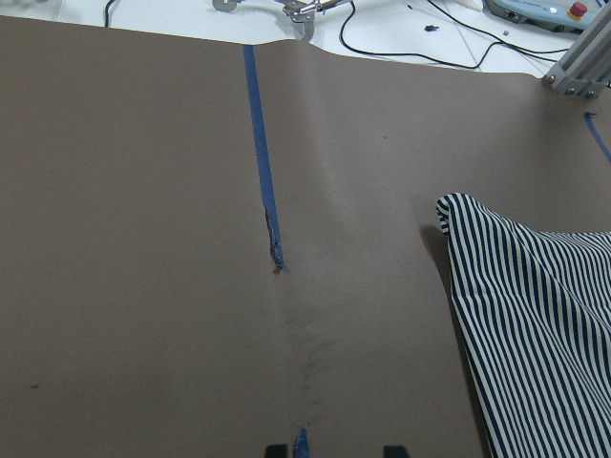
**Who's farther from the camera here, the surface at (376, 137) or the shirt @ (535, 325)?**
the surface at (376, 137)

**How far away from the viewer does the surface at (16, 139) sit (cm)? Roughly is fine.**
32 cm

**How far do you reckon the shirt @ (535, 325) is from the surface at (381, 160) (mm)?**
185 mm

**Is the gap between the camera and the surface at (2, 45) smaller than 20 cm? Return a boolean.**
false

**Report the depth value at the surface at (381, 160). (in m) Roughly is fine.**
0.40 m

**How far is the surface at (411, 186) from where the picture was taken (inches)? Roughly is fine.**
16 in

